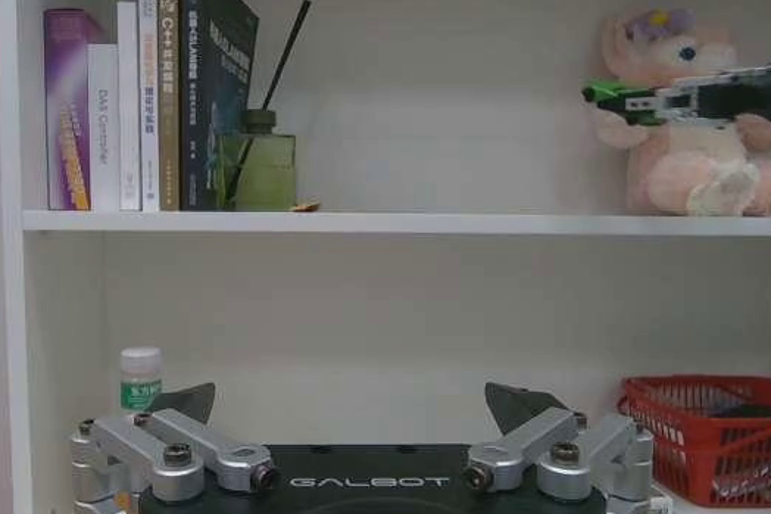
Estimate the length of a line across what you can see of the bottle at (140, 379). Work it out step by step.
Actual size ≈ 3.9 cm
Opposite edges: (121, 379), (161, 379)
Size in pixels = 161 - 121 = 40 px
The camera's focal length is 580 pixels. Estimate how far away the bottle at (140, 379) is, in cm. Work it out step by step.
Distance from the camera = focal length · actual size / size in pixels = 580 · 3.9 / 40 = 56.5 cm
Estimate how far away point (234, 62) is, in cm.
70.0
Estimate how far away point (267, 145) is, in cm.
65.8
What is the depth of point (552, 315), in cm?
82.4
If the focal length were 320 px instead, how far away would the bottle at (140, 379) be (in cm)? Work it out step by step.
Distance from the camera = focal length · actual size / size in pixels = 320 · 3.9 / 40 = 31.2 cm
